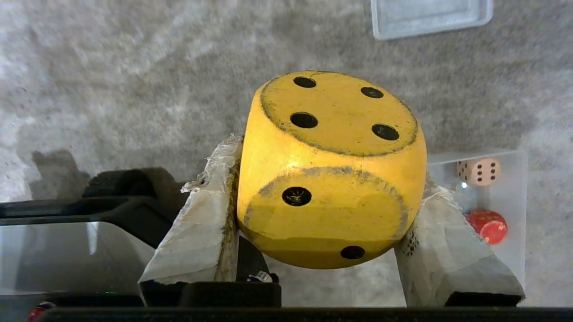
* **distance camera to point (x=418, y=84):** 49.6 centimetres
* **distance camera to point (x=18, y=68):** 53.6 centimetres
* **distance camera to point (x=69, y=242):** 32.0 centimetres
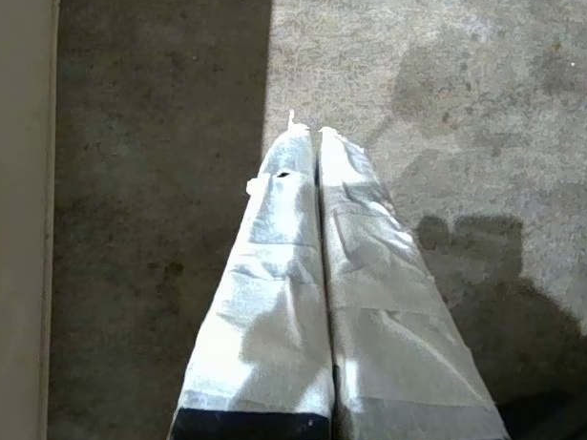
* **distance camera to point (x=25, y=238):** 32.1 centimetres
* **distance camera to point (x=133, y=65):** 51.7 centimetres
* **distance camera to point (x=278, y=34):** 51.7 centimetres
